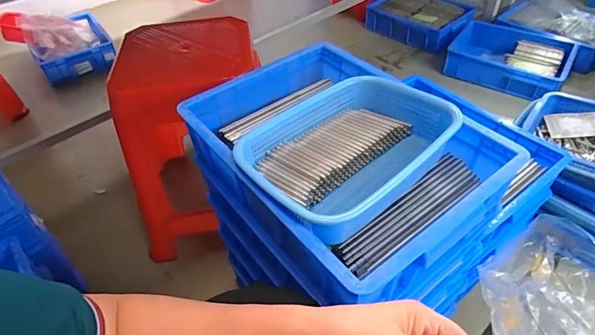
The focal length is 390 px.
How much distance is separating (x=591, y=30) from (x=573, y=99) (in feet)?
2.544

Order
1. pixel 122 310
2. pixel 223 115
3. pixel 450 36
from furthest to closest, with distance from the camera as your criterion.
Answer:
pixel 450 36 → pixel 223 115 → pixel 122 310

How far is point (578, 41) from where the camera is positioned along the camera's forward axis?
143.3 cm

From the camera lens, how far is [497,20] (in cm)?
158.6

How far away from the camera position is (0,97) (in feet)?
4.350

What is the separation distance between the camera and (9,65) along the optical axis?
5.130 feet

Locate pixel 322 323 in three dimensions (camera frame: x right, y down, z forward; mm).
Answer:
(20, 121, 301)

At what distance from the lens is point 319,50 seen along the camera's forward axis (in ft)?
2.263

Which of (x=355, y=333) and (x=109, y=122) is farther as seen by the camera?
(x=109, y=122)

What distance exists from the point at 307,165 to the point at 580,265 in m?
0.742

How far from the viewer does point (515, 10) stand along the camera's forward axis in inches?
67.58

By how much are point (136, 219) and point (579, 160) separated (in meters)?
1.113

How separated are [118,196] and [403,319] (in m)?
1.064

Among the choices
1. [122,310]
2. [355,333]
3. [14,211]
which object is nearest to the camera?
[355,333]

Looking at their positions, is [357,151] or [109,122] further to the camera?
[109,122]

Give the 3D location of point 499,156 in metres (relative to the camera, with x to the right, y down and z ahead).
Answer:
(0.271, -0.015, 0.519)

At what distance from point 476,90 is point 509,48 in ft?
0.985

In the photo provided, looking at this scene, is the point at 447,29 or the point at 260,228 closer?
the point at 260,228

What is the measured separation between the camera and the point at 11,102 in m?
1.352

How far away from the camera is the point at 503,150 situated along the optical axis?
1.678ft

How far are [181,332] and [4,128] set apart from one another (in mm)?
1394

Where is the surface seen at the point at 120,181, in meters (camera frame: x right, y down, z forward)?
(-0.539, 0.041, 1.180)

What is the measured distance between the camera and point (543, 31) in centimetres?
151.3
